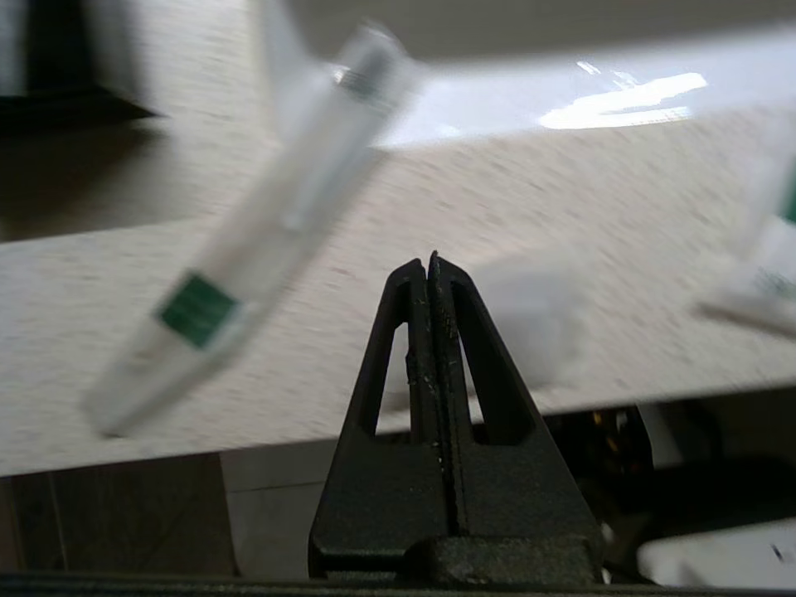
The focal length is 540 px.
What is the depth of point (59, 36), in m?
0.224
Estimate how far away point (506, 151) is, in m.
0.240
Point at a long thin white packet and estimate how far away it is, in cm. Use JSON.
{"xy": [211, 312], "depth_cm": 23.8}
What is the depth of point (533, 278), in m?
0.226
